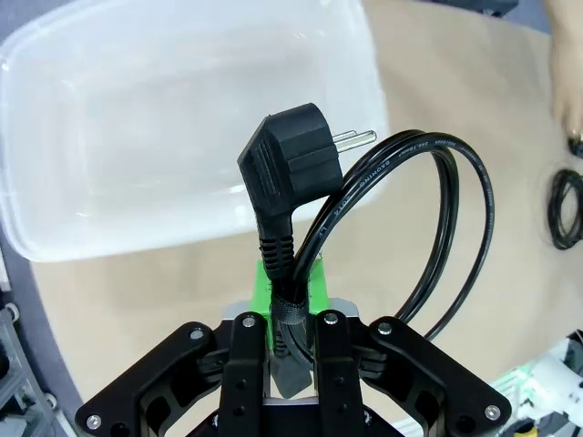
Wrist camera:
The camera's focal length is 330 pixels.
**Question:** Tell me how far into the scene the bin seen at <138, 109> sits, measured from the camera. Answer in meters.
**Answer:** 0.308 m

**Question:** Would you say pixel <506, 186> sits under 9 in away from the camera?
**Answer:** nope

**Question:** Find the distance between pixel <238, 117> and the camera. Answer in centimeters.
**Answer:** 32.8 cm

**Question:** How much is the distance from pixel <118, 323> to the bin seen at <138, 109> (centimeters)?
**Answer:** 24.9 cm

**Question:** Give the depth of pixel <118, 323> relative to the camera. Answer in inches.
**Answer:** 13.7 in

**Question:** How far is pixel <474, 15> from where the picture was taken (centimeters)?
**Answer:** 36.0 cm

